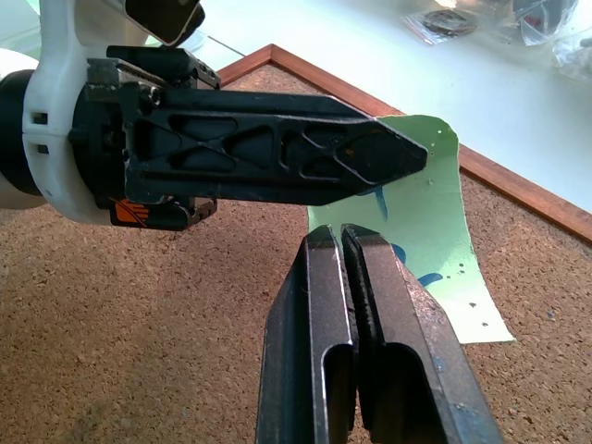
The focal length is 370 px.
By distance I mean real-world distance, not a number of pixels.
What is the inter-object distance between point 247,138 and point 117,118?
0.136ft

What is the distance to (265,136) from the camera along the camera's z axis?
3.89 inches

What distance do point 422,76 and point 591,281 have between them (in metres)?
0.197

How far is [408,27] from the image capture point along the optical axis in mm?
347

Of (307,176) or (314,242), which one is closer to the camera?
(314,242)

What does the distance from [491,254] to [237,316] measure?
13.2 centimetres

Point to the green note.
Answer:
(427, 232)

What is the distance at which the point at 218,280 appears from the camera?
18.4 cm

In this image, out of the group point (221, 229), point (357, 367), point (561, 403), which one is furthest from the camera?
point (221, 229)

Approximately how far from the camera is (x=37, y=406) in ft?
0.501

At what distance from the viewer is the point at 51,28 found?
0.104 metres

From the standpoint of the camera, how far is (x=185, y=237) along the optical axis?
20.0 centimetres

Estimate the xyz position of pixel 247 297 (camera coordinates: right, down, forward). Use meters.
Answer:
(-0.022, 0.037, 0.178)

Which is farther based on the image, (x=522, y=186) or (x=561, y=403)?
(x=522, y=186)

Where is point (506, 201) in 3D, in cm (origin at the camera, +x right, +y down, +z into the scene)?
(12.2, -1.2, 20.5)

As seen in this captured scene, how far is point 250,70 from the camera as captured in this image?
293 millimetres

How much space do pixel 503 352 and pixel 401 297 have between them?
12.5cm

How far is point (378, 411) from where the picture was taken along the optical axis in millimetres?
66
